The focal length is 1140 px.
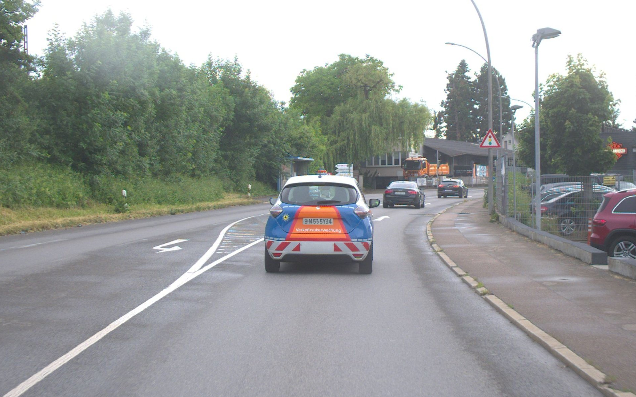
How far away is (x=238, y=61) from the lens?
244 feet

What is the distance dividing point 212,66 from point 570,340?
52966mm

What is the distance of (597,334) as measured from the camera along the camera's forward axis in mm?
10654

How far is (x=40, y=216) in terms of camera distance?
33754 millimetres

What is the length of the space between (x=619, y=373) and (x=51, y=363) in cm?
439

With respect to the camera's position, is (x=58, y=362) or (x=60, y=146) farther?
(x=60, y=146)

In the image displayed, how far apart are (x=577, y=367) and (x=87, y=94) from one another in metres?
37.3

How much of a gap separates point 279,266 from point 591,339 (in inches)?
290

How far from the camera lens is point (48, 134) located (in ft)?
135

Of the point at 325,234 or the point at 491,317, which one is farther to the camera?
the point at 325,234

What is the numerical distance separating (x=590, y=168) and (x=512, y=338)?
25.6 meters

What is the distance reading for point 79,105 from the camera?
4303cm

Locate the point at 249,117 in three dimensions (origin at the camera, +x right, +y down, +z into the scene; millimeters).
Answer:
(-4482, -5247, 74261)

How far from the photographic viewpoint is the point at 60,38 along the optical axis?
43.6 m

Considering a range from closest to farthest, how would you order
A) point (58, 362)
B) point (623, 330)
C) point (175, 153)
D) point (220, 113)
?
1. point (58, 362)
2. point (623, 330)
3. point (175, 153)
4. point (220, 113)

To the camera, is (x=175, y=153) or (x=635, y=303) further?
(x=175, y=153)

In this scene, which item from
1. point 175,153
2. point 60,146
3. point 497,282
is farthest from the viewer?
point 175,153

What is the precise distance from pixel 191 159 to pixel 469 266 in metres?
39.0

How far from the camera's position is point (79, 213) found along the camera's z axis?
37.3m

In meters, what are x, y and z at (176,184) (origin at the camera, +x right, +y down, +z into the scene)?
(-6.64, -0.64, 53.59)

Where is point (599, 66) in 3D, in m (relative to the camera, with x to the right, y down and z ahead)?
(8.73, -4.05, 35.30)

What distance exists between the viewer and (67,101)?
42595 millimetres

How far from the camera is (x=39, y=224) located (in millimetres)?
30877
